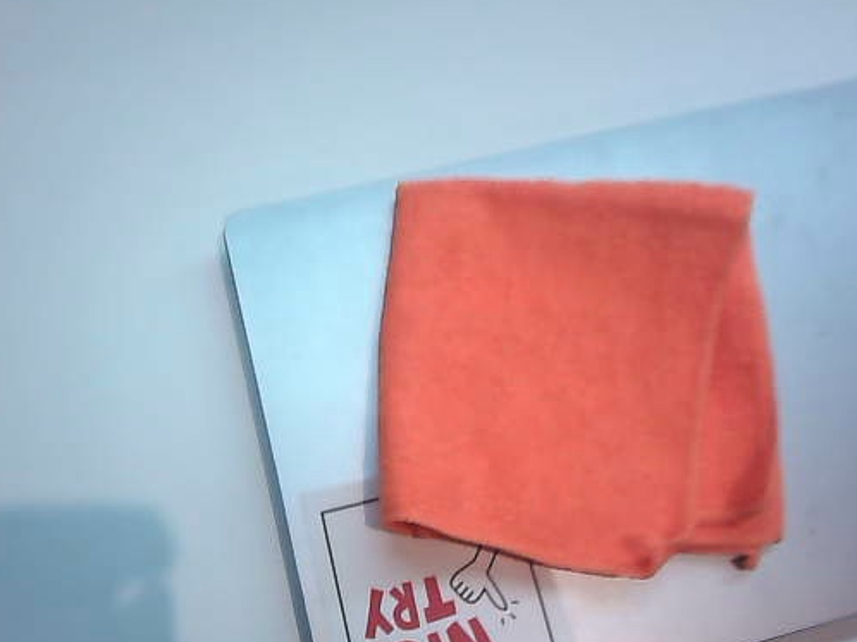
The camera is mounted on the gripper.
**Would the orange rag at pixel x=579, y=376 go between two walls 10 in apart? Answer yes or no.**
Yes

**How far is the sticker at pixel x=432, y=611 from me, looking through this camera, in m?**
0.300 m

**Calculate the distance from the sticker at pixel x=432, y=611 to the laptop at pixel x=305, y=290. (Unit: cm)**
14.3 cm

